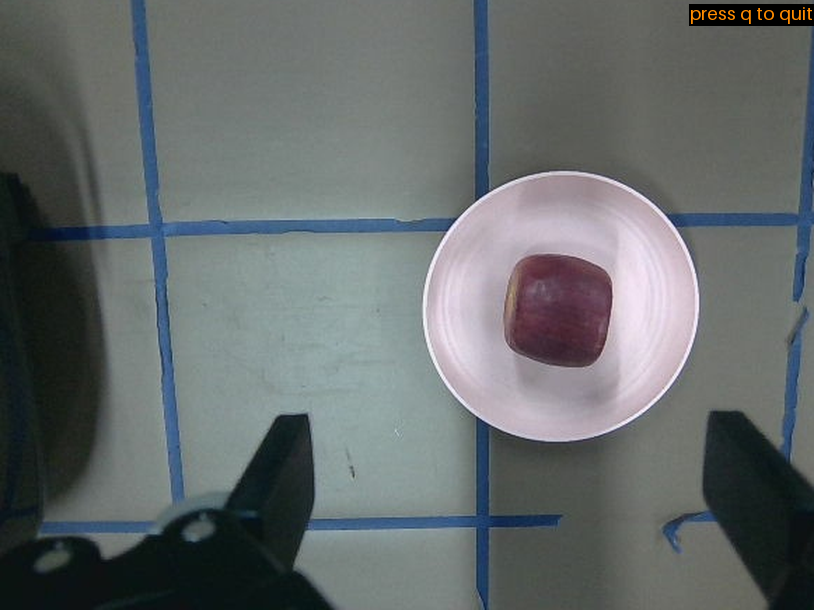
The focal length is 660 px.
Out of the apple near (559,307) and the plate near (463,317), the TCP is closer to the apple.
